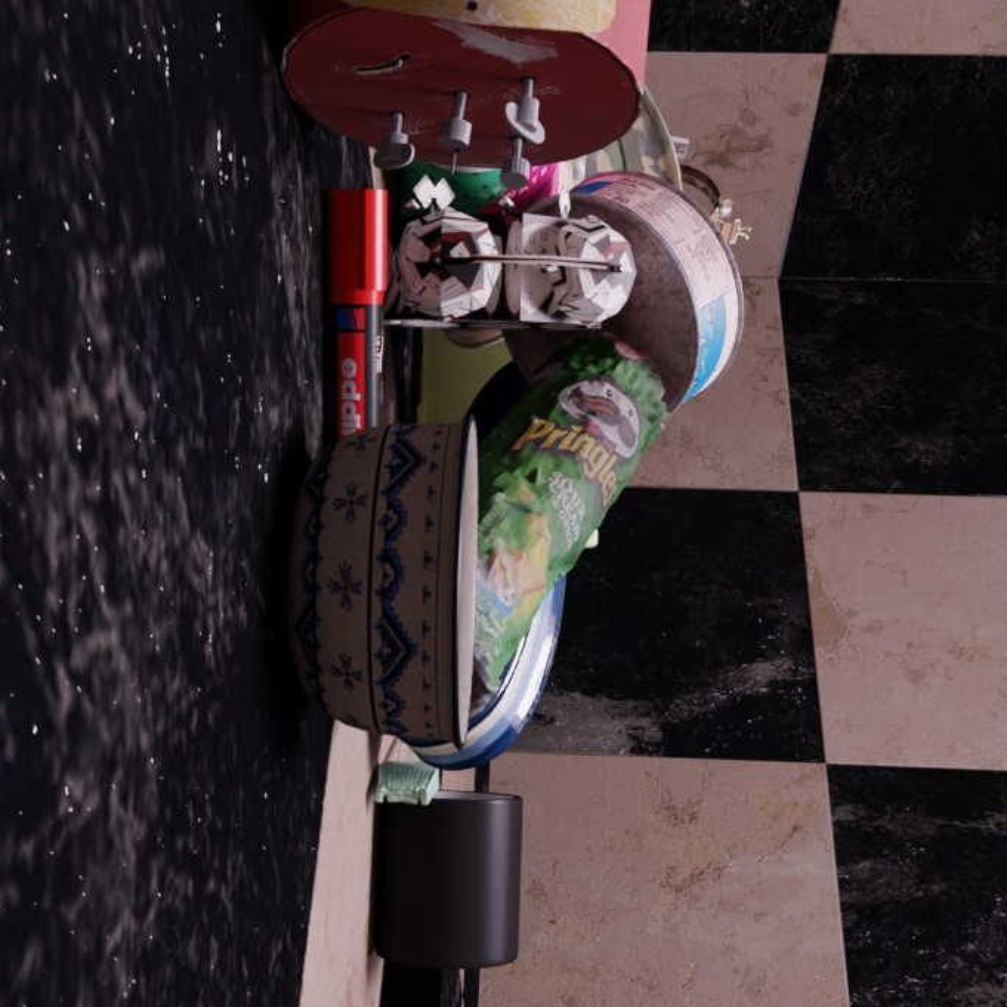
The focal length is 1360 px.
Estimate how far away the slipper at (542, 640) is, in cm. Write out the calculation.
Edges: (511, 361), (444, 769)
Real span parallel to the image plane: about 22.9 cm
Span in the image = sqrt((511 - 444)^2 + (769 - 361)^2) = 413 px
Depth = focal length * real span / span in the image = 1360 * 22.9 / 413 = 75.4 cm
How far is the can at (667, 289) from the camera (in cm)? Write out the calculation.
Edges: (627, 171), (531, 373)
Real span parallel to the image plane: about 11.8 cm
Span in the image = sqrt((627 - 531)^2 + (373 - 171)^2) = 224 px
Depth = focal length * real span / span in the image = 1360 * 11.8 / 224 = 71.6 cm
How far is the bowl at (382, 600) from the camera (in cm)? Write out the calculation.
Edges: (389, 424), (378, 734)
Real span parallel to the image plane: about 10.7 cm
Span in the image = sqrt((389 - 378)^2 + (734 - 424)^2) = 310 px
Depth = focal length * real span / span in the image = 1360 * 10.7 / 310 = 46.9 cm
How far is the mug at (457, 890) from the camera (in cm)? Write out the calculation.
Edges: (447, 790), (447, 969)
Real span parallel to the image plane: about 10.0 cm
Span in the image = 969 - 790 = 179 px
Depth = focal length * real span / span in the image = 1360 * 10.0 / 179 = 76.0 cm
